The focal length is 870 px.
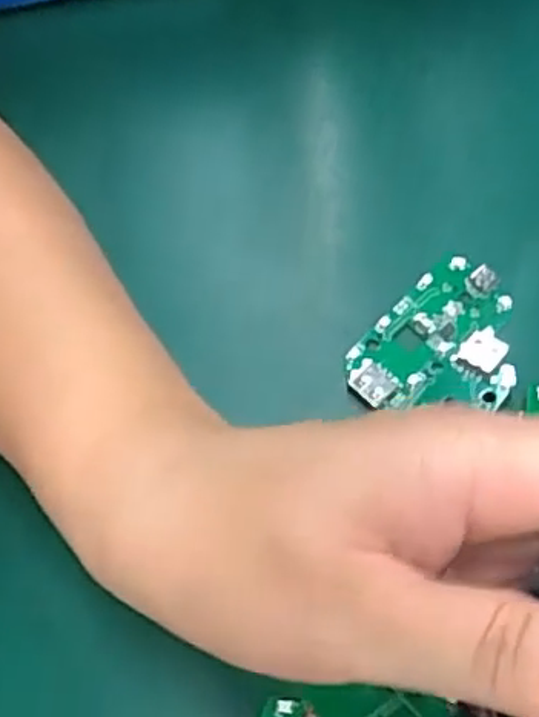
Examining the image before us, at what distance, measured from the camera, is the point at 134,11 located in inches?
14.00

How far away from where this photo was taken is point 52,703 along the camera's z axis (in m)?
0.261

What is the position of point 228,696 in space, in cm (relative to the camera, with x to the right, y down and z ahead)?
(-1.1, 9.8, 24.7)

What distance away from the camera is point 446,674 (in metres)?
0.141

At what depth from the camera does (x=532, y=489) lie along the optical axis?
15.1 cm

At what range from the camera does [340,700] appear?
0.232m

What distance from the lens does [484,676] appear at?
138 mm

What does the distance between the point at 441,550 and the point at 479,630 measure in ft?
0.061

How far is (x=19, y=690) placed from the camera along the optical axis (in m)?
0.266

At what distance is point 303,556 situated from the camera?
0.480 feet

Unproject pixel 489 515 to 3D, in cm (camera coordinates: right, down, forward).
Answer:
(4.0, 2.9, 15.3)

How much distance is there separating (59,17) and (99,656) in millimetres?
240

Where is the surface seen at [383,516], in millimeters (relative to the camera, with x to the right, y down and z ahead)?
(20, 28, 149)

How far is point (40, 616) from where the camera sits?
0.266 m
